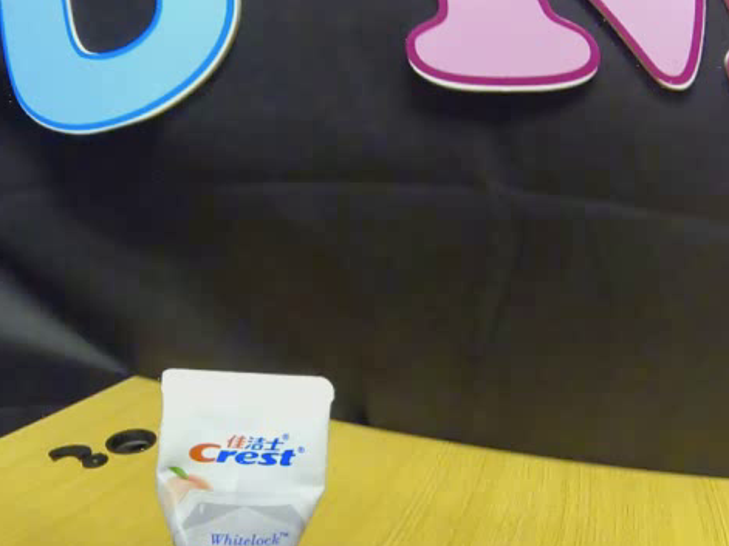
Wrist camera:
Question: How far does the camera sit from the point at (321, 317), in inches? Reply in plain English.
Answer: The point at (321, 317) lies at roughly 16.8in from the camera.

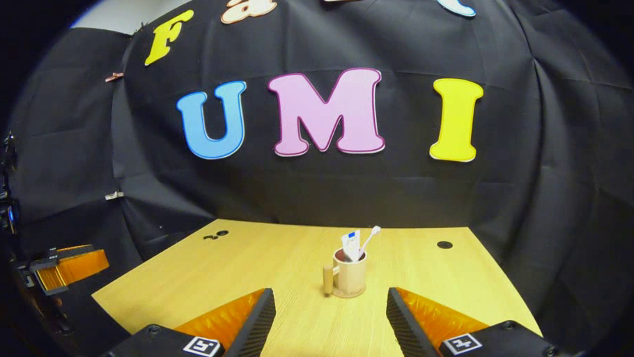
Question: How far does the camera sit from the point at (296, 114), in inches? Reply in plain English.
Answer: The point at (296, 114) lies at roughly 27.2in from the camera.

